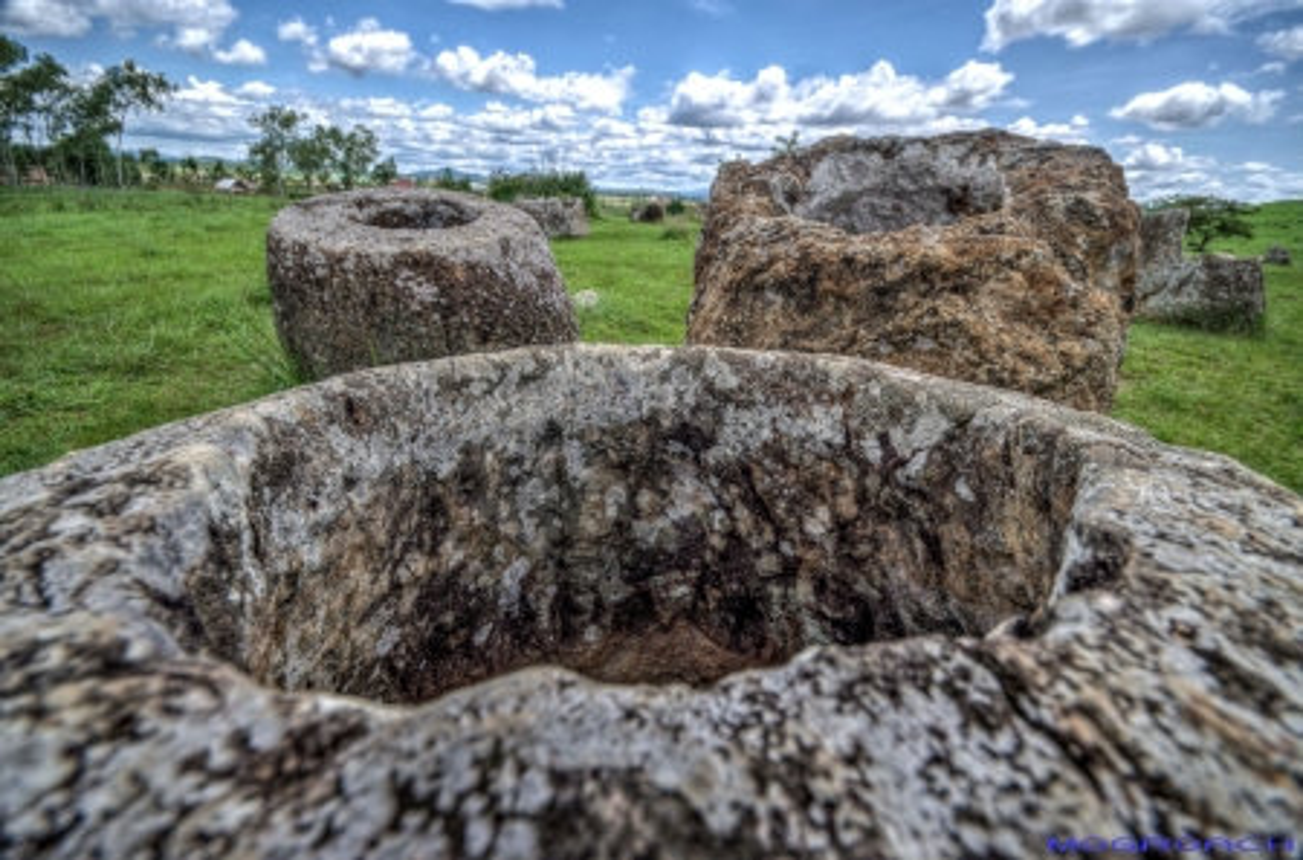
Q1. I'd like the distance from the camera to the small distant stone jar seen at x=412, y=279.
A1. 441 cm

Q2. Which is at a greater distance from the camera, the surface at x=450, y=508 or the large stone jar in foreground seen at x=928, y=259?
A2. the large stone jar in foreground seen at x=928, y=259

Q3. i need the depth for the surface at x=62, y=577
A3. 194 cm

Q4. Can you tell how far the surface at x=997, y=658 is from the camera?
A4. 190 cm

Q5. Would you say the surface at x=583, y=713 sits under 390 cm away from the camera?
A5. yes

